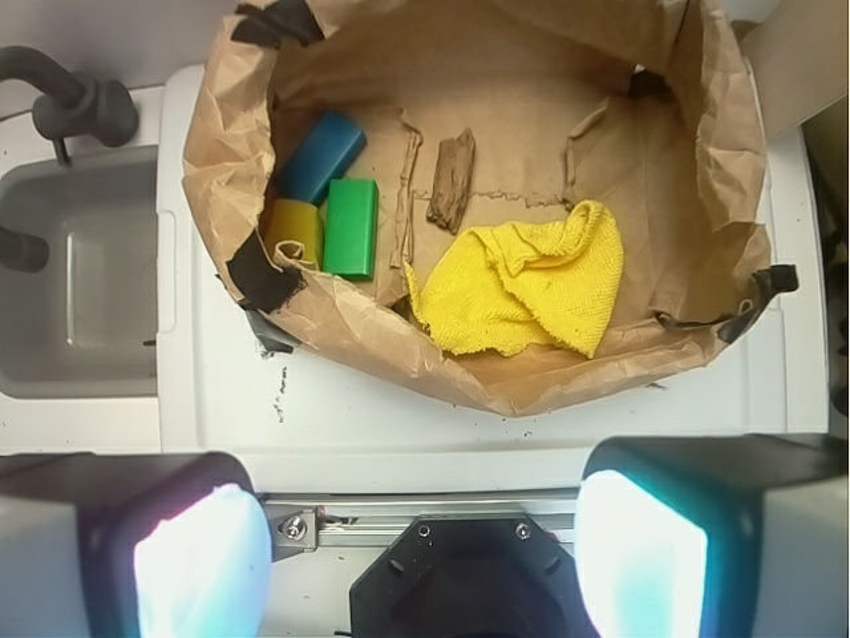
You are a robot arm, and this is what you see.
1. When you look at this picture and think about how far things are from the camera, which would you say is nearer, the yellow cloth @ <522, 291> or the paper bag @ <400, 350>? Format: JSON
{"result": "paper bag"}
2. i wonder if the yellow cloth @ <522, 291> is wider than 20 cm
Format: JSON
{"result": false}
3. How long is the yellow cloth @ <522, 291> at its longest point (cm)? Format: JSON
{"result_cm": 11.9}
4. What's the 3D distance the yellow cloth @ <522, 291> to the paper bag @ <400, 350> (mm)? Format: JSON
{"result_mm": 126}
